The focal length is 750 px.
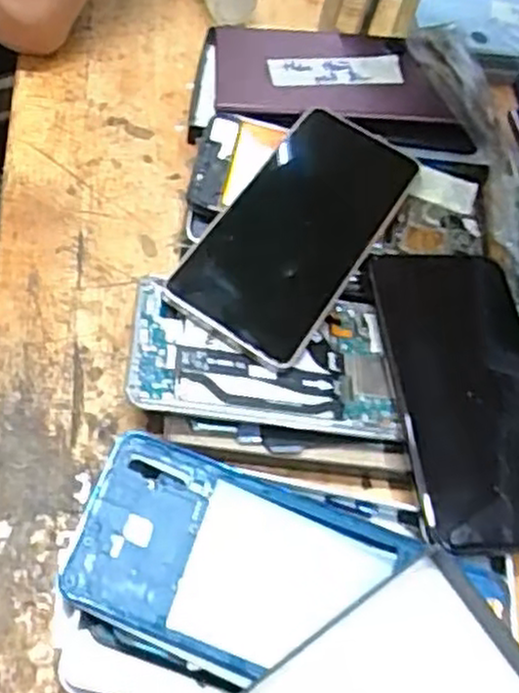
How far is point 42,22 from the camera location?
44.8 centimetres

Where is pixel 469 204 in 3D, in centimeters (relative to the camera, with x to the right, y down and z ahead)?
(12.0, -8.3, 44.1)

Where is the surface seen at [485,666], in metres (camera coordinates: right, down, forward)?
(0.086, 0.122, 0.311)

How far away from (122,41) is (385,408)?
1.050ft

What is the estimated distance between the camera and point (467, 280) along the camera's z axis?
0.42m

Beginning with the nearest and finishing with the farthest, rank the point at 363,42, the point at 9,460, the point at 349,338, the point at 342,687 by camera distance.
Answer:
1. the point at 342,687
2. the point at 9,460
3. the point at 349,338
4. the point at 363,42

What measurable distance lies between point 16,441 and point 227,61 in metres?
0.27

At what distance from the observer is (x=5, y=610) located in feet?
1.03

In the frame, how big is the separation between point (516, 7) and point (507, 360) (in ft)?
0.91

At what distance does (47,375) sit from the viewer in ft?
1.22

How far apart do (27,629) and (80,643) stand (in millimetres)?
22

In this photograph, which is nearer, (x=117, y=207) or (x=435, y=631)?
(x=435, y=631)

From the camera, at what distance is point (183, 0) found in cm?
53.5

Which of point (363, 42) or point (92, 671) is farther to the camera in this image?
point (363, 42)

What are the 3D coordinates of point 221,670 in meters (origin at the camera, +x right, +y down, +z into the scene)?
(-0.015, 0.124, 0.302)

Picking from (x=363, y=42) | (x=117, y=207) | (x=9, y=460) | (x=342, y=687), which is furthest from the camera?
(x=363, y=42)

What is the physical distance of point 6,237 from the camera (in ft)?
1.33

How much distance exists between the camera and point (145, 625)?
30.7 centimetres

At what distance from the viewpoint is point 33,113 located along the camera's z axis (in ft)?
1.49

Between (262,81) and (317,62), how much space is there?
0.125ft

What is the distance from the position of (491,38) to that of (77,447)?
0.39 metres

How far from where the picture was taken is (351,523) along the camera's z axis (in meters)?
0.34

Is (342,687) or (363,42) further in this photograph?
(363,42)
